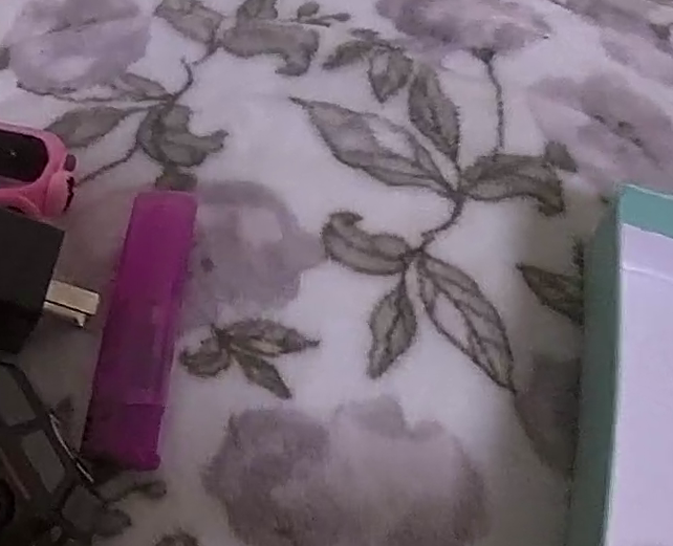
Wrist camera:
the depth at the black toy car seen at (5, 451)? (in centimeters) 11.8 cm
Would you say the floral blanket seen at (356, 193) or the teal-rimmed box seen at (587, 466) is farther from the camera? The floral blanket
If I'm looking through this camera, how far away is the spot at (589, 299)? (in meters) 0.170 m
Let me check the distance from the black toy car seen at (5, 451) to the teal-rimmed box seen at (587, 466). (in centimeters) 13.0 cm
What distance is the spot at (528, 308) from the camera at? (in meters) 0.176 m
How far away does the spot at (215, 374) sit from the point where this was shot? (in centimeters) 16.2 cm
